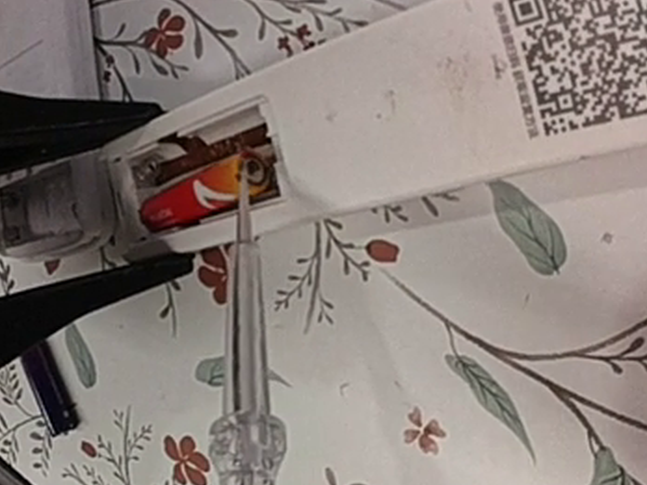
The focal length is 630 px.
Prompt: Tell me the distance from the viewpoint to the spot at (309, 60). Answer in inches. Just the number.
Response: 5.1

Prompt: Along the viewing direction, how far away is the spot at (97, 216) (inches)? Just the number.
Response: 7.3

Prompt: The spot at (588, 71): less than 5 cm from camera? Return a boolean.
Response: false

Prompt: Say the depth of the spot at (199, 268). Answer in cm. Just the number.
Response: 17.9

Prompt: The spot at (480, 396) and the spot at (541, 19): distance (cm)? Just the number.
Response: 8.3

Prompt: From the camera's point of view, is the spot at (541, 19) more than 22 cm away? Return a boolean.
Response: false

